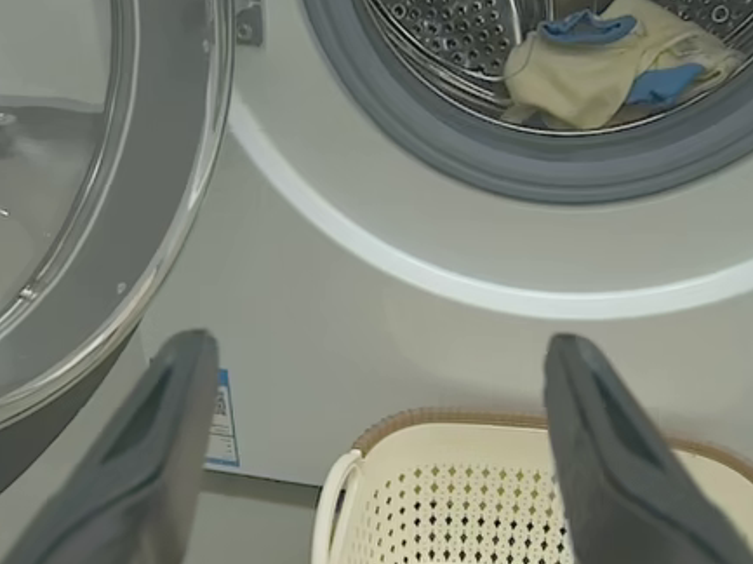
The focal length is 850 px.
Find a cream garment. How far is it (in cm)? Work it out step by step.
Location: (569, 82)
Opposite edges: (511, 95), (700, 28)
Span in pixels = sqrt((700 - 511)^2 + (95 - 28)^2) = 201 px
Actual span: about 13.6 cm
Distance from the camera = focal length * actual span / span in pixels = 850 * 13.6 / 201 = 57.5 cm
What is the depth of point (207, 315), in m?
0.617
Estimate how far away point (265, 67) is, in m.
0.528
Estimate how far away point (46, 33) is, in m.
0.358
